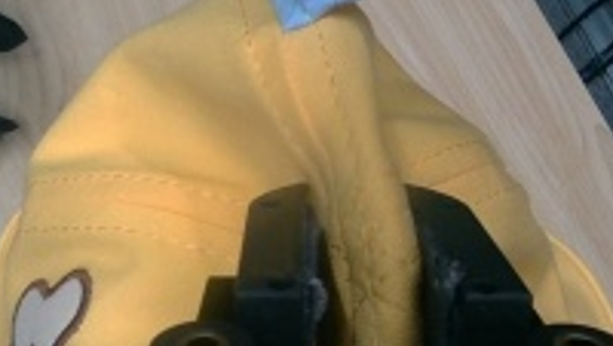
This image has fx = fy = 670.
Measured from the camera, the spot at column 154, row 1 is forty-five centimetres away.
Measured from the camera, the spot at column 412, row 71 is forty-seven centimetres away.
Measured from the camera, the spot at column 50, row 65 is forty-two centimetres away.
Measured from the camera, the spot at column 580, row 96 is forty-nine centimetres away.
Measured from the camera, the spot at column 470, row 295 is eight centimetres away.
